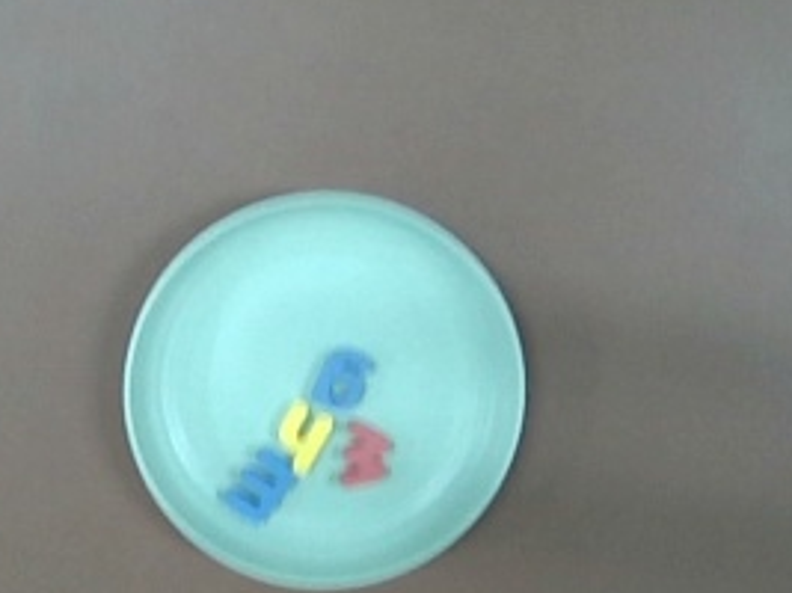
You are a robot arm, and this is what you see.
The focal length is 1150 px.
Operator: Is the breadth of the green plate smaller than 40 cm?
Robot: yes
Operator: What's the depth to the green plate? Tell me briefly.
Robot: 59.0 cm.
